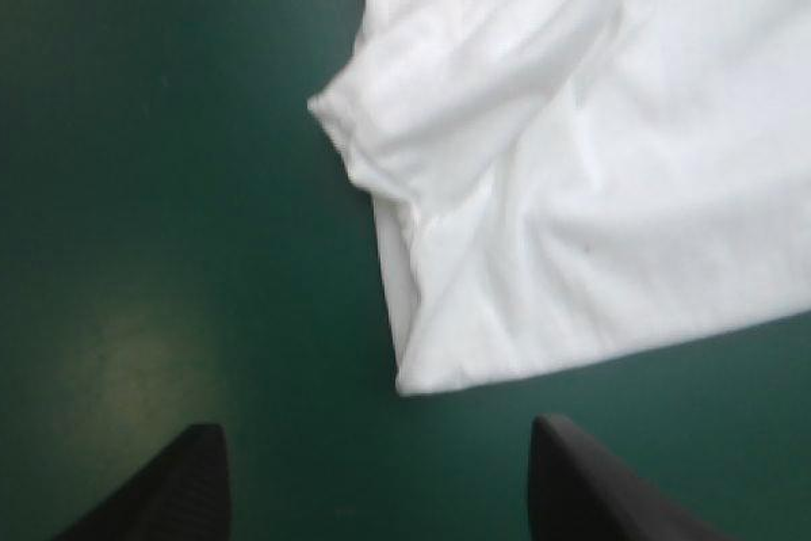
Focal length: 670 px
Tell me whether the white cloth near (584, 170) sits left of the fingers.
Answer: No
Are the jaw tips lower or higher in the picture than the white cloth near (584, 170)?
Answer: Lower.
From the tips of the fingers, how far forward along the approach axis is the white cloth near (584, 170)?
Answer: About 14.2 cm.
